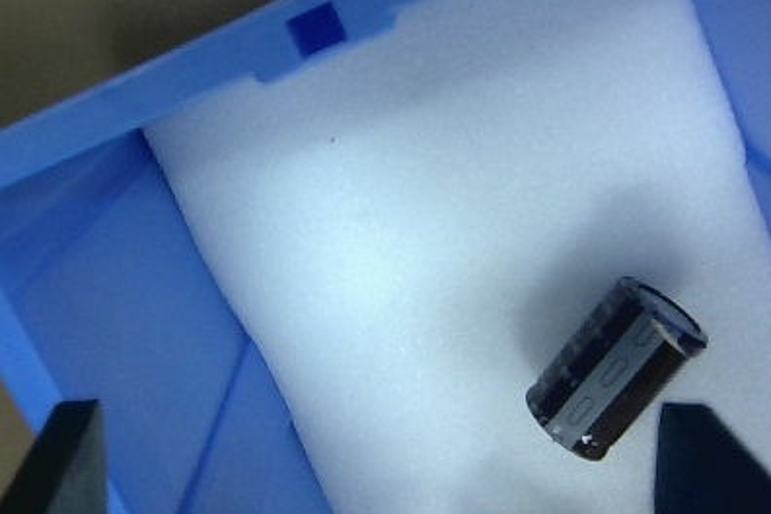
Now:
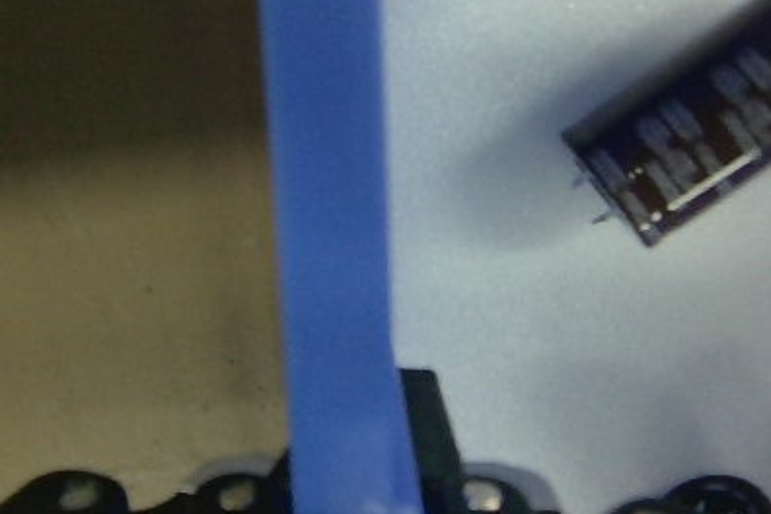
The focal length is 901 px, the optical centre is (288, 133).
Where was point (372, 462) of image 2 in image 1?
moved
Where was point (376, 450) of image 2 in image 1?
moved
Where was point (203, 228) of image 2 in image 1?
out of view
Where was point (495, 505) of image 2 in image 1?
on the gripper
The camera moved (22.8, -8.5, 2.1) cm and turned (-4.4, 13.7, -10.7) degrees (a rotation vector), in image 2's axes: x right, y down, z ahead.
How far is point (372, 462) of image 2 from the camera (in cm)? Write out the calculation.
In image 1: it moved, so can't triangulate
Estimated depth ≈ 10.3 cm
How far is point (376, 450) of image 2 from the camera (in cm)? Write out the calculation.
In image 1: it moved, so can't triangulate
Estimated depth ≈ 10.2 cm
